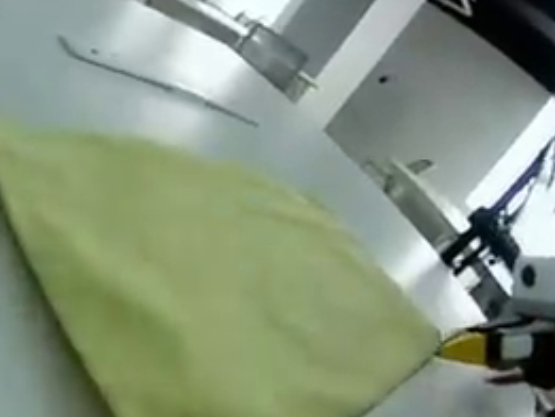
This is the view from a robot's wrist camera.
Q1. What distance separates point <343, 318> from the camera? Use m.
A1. 0.290

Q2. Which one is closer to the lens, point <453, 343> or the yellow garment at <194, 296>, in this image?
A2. yellow garment at <194, 296>

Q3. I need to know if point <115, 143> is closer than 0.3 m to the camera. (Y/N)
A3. Y

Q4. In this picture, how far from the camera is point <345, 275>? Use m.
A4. 0.348

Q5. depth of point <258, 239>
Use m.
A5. 0.286

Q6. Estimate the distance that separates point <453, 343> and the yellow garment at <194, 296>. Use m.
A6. 0.296

